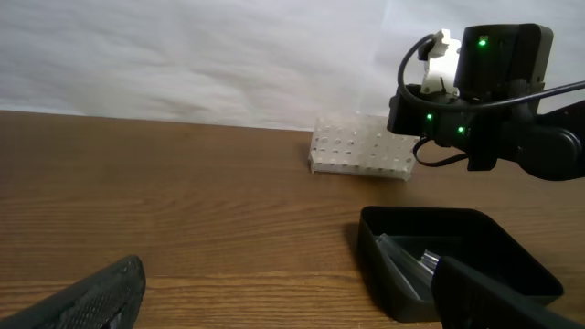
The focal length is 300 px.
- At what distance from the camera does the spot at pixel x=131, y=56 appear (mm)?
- The depth is 541 mm.
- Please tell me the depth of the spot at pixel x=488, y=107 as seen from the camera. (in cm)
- Estimated at 27.9 cm.
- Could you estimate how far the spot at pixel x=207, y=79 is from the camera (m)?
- Estimated at 0.579 m.
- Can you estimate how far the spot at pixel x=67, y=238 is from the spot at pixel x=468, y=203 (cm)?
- About 57.1 cm apart.
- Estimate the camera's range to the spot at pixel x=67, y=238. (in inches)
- It's about 12.6 in away.
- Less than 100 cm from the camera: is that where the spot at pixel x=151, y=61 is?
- yep
